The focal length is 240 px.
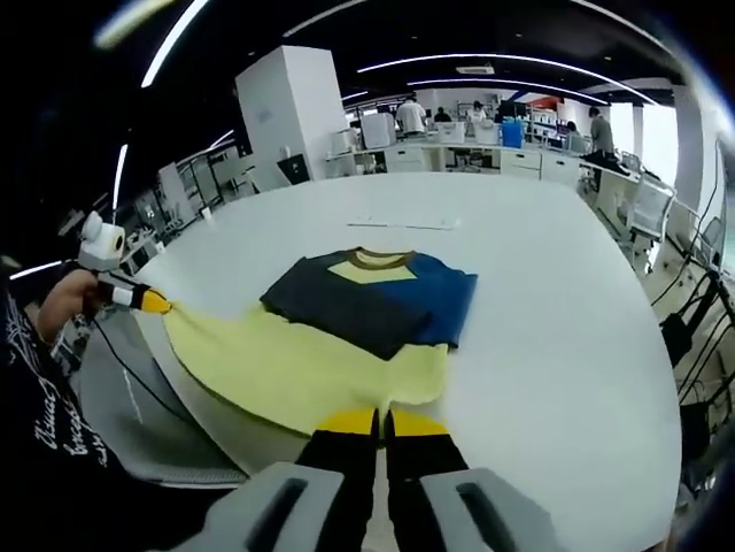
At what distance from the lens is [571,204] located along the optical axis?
0.580 metres

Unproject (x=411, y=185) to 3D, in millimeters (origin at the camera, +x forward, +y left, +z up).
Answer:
(857, -128, 420)

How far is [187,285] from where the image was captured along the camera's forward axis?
1.889ft

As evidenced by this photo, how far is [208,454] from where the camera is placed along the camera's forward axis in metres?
0.200

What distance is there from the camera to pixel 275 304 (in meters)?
0.401

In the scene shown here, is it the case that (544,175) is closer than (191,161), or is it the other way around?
(544,175)

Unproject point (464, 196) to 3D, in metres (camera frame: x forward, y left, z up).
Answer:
(0.694, -0.276, 0.317)

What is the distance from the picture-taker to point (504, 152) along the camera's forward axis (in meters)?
1.683

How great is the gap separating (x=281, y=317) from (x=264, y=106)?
3259 mm

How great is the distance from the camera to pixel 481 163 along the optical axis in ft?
12.180

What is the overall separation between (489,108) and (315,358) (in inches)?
266.14

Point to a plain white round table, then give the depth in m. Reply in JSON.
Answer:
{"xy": [551, 298], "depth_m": 0.309}

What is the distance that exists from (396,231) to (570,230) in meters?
0.453

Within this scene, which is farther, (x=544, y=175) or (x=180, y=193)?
(x=180, y=193)

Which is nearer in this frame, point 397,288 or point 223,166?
point 397,288

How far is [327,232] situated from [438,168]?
8.238 ft

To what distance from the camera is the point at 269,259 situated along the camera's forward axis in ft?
1.874

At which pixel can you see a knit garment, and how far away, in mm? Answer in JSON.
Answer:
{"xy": [345, 346], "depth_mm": 313}

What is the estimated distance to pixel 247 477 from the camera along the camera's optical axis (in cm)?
18.5
